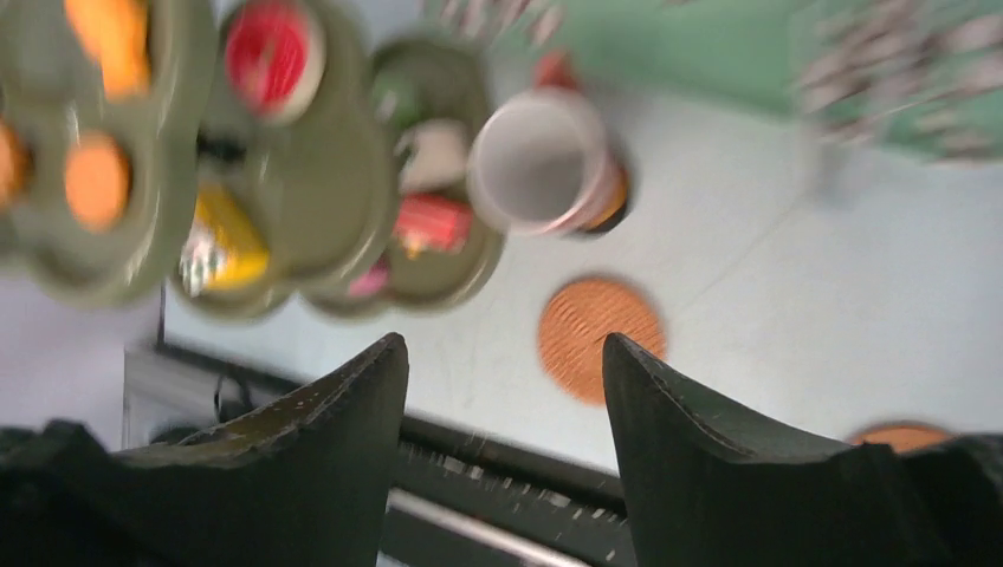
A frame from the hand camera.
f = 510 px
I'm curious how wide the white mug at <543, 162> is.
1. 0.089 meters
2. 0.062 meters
1
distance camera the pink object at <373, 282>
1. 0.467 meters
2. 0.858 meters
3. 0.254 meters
1
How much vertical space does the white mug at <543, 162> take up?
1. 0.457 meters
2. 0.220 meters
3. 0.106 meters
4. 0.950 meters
3
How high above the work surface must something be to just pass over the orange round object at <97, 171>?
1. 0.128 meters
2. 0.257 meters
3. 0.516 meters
2
